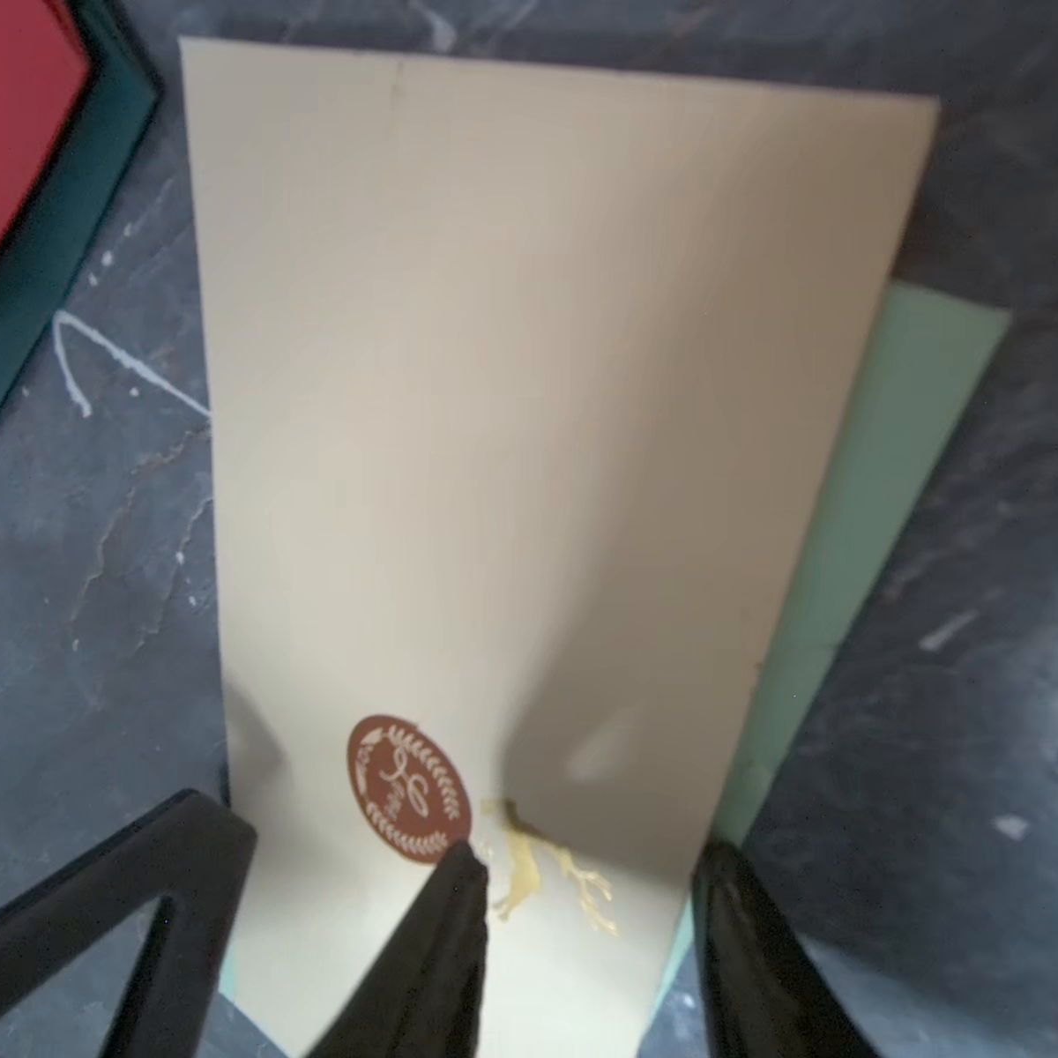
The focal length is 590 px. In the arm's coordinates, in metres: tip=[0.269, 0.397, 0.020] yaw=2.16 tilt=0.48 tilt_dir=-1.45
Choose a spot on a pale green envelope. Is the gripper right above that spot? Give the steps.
Pale green envelope: pixel (880, 476)
Where the gripper would land: (616, 843)
Error right in the image ≈ 0.033 m
Error up in the image ≈ 0.061 m
Image right, in the arm's axes = (cos(yaw), sin(yaw)) = (cos(2.16), sin(2.16)) = (-0.556, 0.831)
Image up, in the arm's axes = (-sin(yaw), cos(yaw)) = (-0.831, -0.556)
Move = error right × image right + error up × image up = 0.033 × (-0.556, 0.831) + 0.061 × (-0.831, -0.556) = (-0.069, -0.006) m
Target = tip + move = (0.269, 0.397) + (-0.069, -0.006) = (0.200, 0.391) m
Length of the move = √((-0.069)² + (-0.006)²) = 0.069 m
Lined up (within 0.02 m)? 0.069 ≥ 0.02, so no
